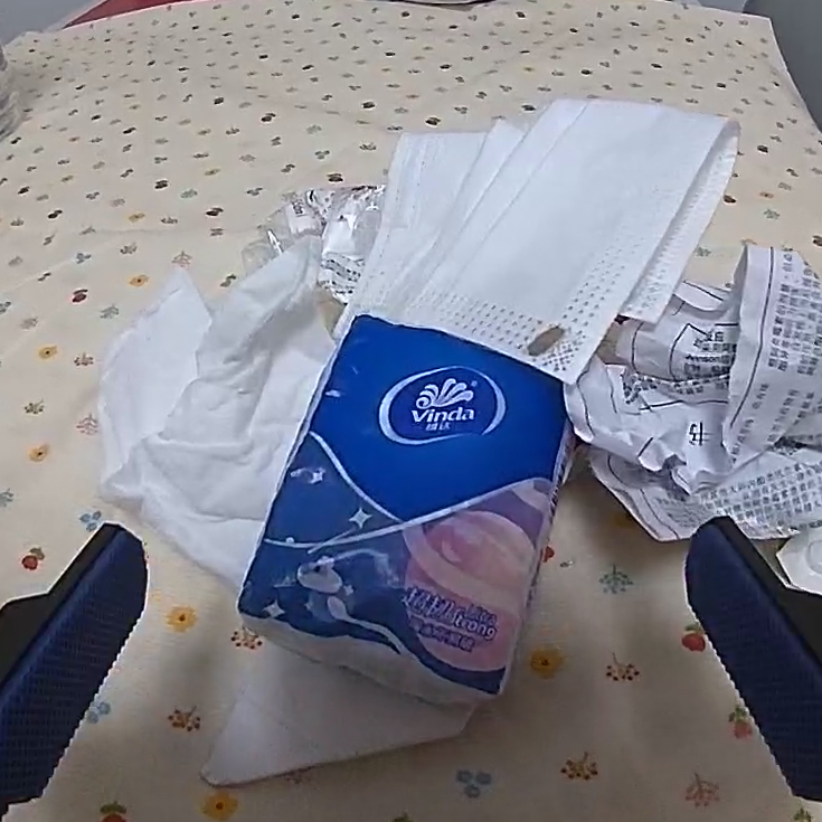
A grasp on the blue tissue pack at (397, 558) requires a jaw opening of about 54 millimetres.
